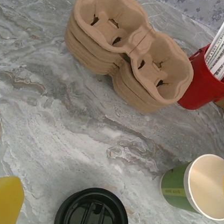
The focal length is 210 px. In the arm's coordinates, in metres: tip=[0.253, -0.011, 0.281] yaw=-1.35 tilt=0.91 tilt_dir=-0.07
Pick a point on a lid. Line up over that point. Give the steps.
Lid: pixel (90, 216)
Going straight down, the gripper lands at: (71, 197)
Gap right in the image ≈ 0.028 m
Gap up in the image ≈ -0.024 m
Image right, in the arm's axes = (cos(yaw), sin(yaw)) = (cos(-1.35), sin(-1.35)) = (0.219, -0.976)
Image up, in the arm's axes = (-sin(yaw), cos(yaw)) = (0.976, 0.219)
Move = gap right × image right + gap up × image up = 0.028 × (0.219, -0.976) + (-0.024) × (0.976, 0.219) = (-0.017, -0.033) m
Target = tip + move = (0.253, -0.011) + (-0.017, -0.033) = (0.236, -0.044) m
Distance to move = √((-0.017)² + (-0.033)²) = 0.037 m
Lined up to begin with (within 0.02 m)? 0.037 ≥ 0.02, so no
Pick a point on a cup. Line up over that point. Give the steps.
Cup: pixel (189, 192)
Going straight down, the gripper lands at: (71, 197)
Gap right in the image ≈ 0.146 m
Gap up in the image ≈ 0.006 m
Image right, in the arm's axes = (cos(yaw), sin(yaw)) = (cos(-1.35), sin(-1.35)) = (0.219, -0.976)
Image up, in the arm's axes = (-sin(yaw), cos(yaw)) = (0.976, 0.219)
Move = gap right × image right + gap up × image up = 0.146 × (0.219, -0.976) + 0.006 × (0.976, 0.219) = (0.038, -0.141) m
Target = tip + move = (0.253, -0.011) + (0.038, -0.141) = (0.291, -0.152) m
Distance to move = √(0.038² + (-0.141)²) = 0.146 m
Lined up to begin with (within 0.02 m)? 0.146 ≥ 0.02, so no
